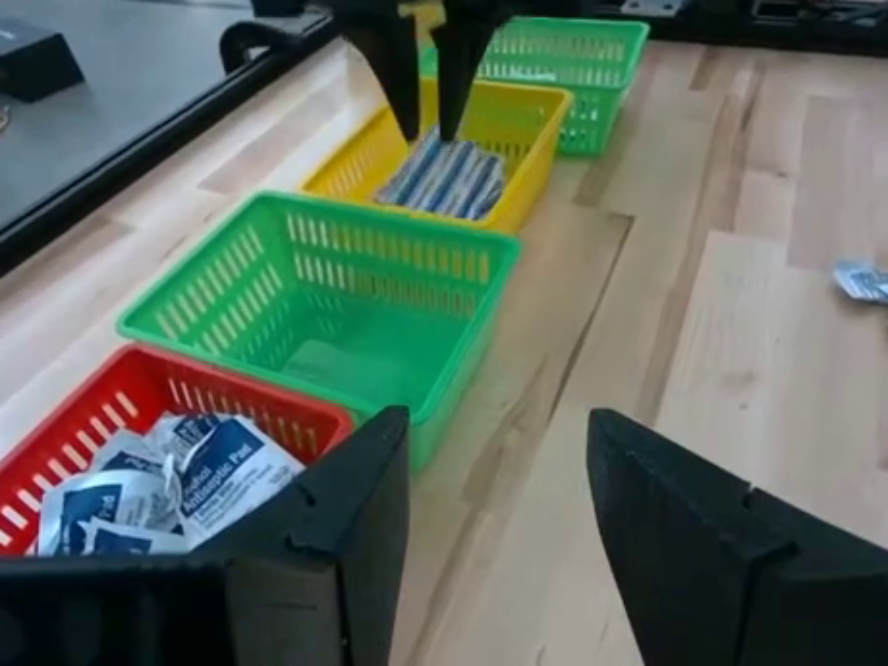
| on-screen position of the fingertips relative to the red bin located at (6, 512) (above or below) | above |
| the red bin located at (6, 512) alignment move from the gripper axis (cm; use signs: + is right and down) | -16.9, 8.4 |
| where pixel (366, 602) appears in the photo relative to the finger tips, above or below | below |
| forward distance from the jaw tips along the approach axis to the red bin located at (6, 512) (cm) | 8.9 |
